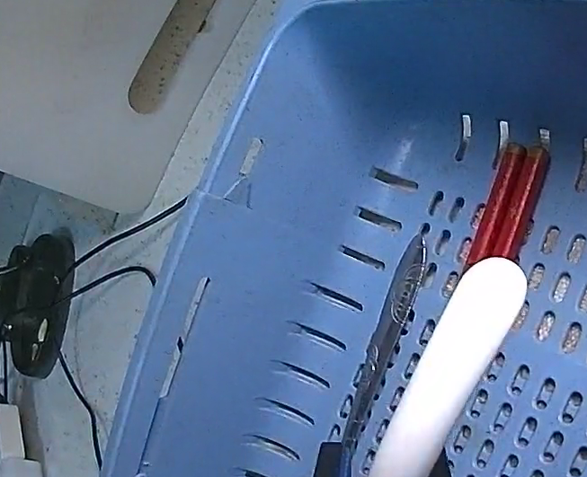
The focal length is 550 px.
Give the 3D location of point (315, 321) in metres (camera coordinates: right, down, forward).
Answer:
(0.009, 0.034, 0.227)

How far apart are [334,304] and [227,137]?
0.081 meters

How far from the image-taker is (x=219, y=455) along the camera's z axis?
0.221m

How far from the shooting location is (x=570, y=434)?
0.470ft

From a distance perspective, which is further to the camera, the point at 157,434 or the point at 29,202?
the point at 29,202

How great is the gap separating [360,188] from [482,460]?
0.118 metres

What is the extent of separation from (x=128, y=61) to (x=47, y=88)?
5.6 centimetres

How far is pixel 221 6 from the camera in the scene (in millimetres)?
360

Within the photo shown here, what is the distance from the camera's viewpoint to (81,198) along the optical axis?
353 millimetres

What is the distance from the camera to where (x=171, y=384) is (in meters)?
0.203

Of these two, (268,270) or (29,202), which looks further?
(29,202)

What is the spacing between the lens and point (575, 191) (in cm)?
16.7

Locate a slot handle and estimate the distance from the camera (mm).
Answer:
[187, 22], 352 mm

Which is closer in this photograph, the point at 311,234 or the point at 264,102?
the point at 264,102

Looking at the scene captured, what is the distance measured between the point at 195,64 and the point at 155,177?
0.269ft

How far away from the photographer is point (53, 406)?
1.395 feet

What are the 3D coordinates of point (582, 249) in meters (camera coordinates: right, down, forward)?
(0.092, 0.002, 0.162)

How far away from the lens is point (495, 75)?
163 mm
